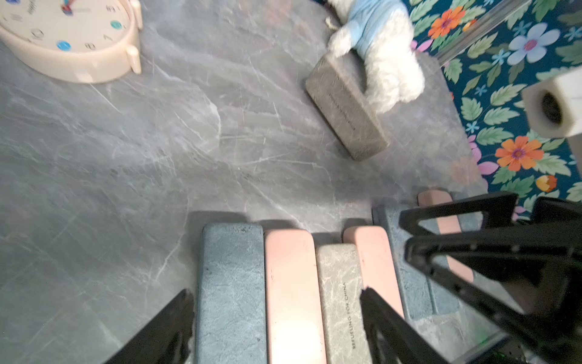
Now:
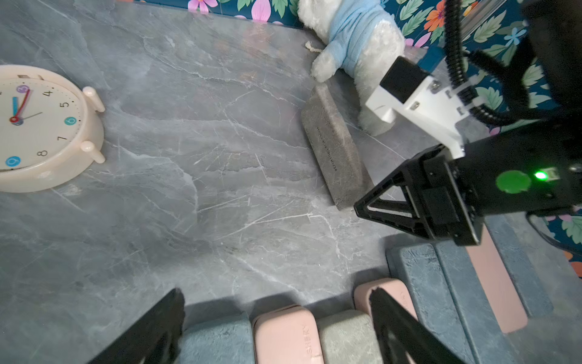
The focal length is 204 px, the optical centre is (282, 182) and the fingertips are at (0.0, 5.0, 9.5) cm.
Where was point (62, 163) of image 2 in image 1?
[108, 60]
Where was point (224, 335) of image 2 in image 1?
[241, 231]
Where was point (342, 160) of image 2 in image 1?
[362, 120]
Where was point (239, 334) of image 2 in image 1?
[253, 233]
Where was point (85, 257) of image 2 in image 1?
[120, 150]
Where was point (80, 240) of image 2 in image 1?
[116, 135]
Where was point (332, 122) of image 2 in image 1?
[348, 88]
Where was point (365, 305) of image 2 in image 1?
[353, 239]
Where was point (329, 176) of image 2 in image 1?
[345, 135]
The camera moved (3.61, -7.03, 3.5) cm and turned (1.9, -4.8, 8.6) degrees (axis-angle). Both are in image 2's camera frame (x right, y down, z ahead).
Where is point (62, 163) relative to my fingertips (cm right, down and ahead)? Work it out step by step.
Same point in image 1: (108, 60)
Lens distortion: small, but non-square pixels can throw off triangulation
Estimated depth ~ 20.7 cm
Right of the camera = (x - centre x) * depth / focal length = (62 - 282) * 20.7 / 204 = -22.3 cm
Down from the camera = (y - centre y) * depth / focal length = (163 - 182) * 20.7 / 204 = -1.9 cm
From the fingertips = (right, down, depth) - fingertips = (-22.3, -1.9, 20.7) - (0.0, 5.0, 9.5) = (-22.3, -6.9, 11.2) cm
Between the fingers? no
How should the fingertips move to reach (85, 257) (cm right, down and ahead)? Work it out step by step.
Same point in image 1: (120, 150)
Lens distortion: small, but non-square pixels can throw off triangulation
Estimated depth ~ 20.6 cm
Right of the camera ~ -19.9 cm
Down from the camera ~ 7.0 cm
From the fingertips = (right, down, depth) - fingertips = (-19.9, 7.0, 20.6) - (0.0, 5.0, 9.5) = (-19.9, 2.0, 11.1) cm
Between the fingers? no
